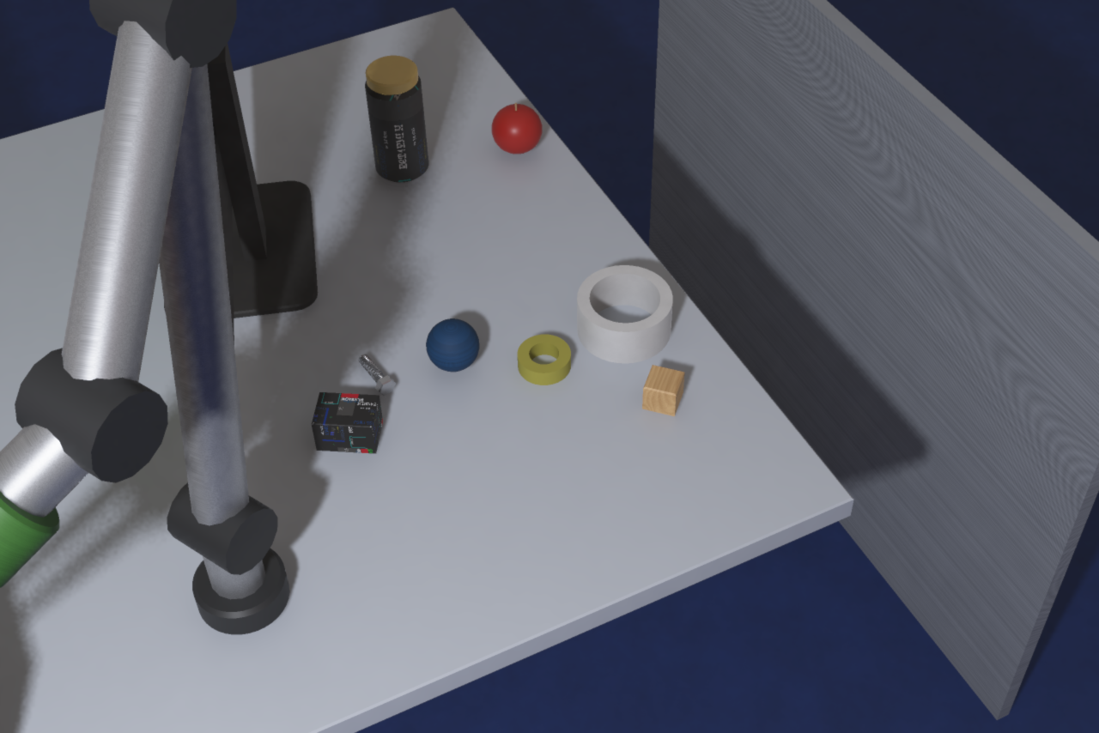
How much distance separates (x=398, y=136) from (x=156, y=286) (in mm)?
328

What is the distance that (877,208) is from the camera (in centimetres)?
189.3

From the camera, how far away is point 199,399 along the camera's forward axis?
119.5 cm

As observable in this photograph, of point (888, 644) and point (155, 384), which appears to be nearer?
point (155, 384)

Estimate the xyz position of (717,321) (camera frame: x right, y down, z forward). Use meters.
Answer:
(0.276, -0.074, 2.461)

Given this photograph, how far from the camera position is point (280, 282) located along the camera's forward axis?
168.7 cm

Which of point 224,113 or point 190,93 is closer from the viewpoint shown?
point 190,93

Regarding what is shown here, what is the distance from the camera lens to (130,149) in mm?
965

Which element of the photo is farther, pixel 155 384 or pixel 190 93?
pixel 155 384

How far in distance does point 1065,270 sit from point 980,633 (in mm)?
631

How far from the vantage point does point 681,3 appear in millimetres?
2191

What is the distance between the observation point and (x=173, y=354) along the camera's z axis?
46.34 inches

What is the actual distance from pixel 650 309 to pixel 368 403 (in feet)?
1.11

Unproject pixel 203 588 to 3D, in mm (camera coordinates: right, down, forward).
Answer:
(-318, 203, 1374)

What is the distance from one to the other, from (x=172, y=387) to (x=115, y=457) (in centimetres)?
65.0

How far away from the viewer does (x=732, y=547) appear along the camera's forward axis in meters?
1.44

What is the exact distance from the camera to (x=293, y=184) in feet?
5.92

